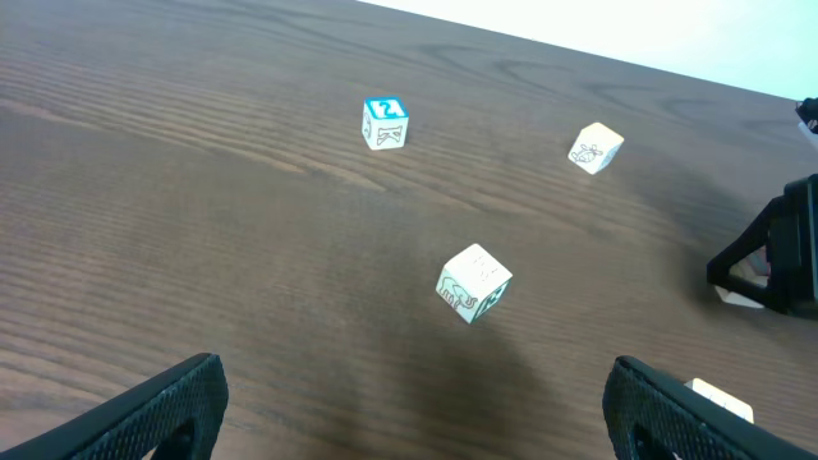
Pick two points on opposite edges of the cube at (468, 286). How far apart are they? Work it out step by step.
Physical size: about 3.7 cm
Opposite edges: (450, 304), (495, 260)
Size in pixels = sqrt((495 - 450)^2 + (304 - 260)^2) = 63 px
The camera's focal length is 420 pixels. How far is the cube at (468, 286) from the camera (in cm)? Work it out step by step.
Distance from the camera = focal length * physical size / size in pixels = 420 * 3.7 / 63 = 24.7 cm
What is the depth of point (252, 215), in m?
0.28
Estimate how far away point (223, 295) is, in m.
0.24
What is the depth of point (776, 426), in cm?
23.9
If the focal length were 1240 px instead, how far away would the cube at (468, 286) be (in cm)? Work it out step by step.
Distance from the camera = focal length * physical size / size in pixels = 1240 * 3.7 / 63 = 72.8 cm
